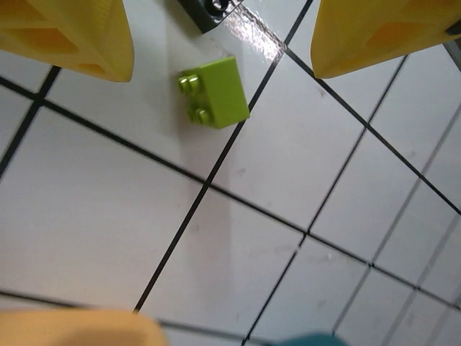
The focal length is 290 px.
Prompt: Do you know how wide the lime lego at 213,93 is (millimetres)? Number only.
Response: 32

